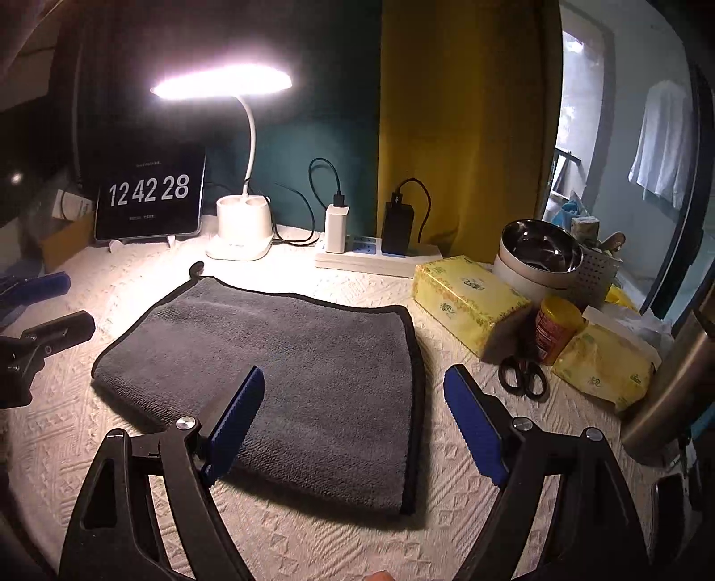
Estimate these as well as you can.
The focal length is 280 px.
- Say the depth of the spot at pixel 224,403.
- 8.2 centimeters.
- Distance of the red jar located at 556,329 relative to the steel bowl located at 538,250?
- 12.7 centimeters.
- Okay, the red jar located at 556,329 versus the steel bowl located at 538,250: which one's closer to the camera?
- The red jar.
